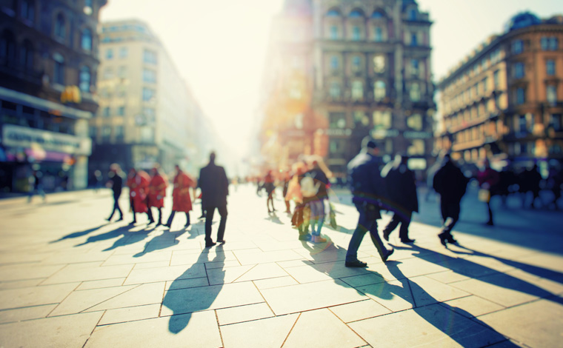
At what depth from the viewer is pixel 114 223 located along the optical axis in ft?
27.9

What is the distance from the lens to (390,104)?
121ft

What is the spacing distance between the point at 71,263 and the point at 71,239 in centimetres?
214

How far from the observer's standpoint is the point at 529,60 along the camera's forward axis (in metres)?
38.2

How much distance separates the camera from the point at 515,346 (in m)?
2.28

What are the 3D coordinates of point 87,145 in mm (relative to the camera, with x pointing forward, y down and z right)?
(27219, -2776, -18925)

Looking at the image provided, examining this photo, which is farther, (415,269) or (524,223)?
(524,223)

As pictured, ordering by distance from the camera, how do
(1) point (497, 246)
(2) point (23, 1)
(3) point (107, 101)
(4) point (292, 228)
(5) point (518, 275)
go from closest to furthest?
(5) point (518, 275) < (1) point (497, 246) < (4) point (292, 228) < (2) point (23, 1) < (3) point (107, 101)

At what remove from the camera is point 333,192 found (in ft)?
74.3

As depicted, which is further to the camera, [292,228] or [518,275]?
[292,228]

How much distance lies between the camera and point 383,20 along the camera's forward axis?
37500 millimetres

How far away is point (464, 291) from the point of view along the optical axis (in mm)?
3350

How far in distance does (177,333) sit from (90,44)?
32.3 meters

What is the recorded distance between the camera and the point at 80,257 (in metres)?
4.79

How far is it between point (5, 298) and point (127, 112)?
44.4 metres

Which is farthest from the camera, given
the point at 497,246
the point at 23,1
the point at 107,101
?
the point at 107,101

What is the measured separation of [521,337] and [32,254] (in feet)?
23.2

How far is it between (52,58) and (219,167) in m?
25.4

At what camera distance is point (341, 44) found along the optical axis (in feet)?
122

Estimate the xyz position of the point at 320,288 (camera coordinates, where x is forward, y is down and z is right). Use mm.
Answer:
(3379, 1383, 470)

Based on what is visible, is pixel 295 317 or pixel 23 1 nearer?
pixel 295 317

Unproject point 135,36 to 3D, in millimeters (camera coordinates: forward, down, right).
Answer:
(42375, -20820, -22167)

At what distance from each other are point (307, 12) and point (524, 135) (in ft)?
111
